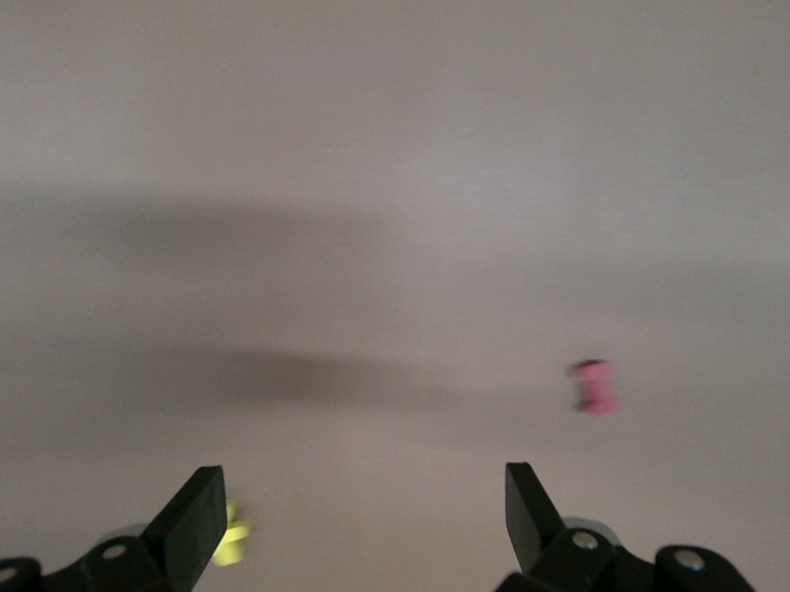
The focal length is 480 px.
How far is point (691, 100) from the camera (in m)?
0.259
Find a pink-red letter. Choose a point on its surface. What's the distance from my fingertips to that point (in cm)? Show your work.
Where the fingertips would meet: at (366, 471), depth ≈ 16.4 cm
Pink-red letter: at (596, 386), depth ≈ 28.4 cm
Ahead = object depth − fingertip depth = 28.4 − 16.4 = 12.0 cm
Right of the fingertips ≈ 13.0 cm
Down from the fingertips ≈ -0.7 cm
Total distance = √(ahead² + right² + down²) = √(12.0² + 13.0² + (-0.7)²) = 17.7 cm
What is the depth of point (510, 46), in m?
0.247
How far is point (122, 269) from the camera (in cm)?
25.0
